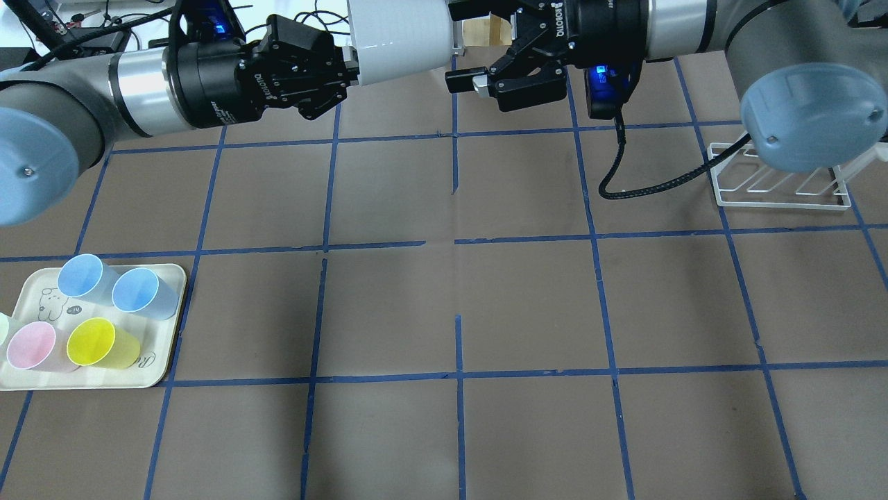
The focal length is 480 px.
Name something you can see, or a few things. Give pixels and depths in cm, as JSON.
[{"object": "cream plastic tray", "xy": [155, 337], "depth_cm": 83.8}, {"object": "yellow plastic cup", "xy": [94, 342], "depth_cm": 80.4}, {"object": "pink plastic cup", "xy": [35, 345], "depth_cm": 79.6}]
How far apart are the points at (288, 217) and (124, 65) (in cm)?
52.5
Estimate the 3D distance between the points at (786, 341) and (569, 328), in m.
0.34
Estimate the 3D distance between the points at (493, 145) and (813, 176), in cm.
58.6
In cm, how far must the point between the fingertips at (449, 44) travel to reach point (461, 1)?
4.6
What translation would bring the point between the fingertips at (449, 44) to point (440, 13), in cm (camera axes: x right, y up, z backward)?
-0.8, 0.7, 4.5
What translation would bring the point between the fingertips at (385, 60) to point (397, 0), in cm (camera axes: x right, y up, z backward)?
1.7, 2.7, 6.0
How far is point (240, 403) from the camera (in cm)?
78.7
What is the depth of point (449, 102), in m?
1.02
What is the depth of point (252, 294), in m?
0.86
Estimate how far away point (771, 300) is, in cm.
80.5
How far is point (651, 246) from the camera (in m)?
0.86
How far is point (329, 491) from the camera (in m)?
0.72
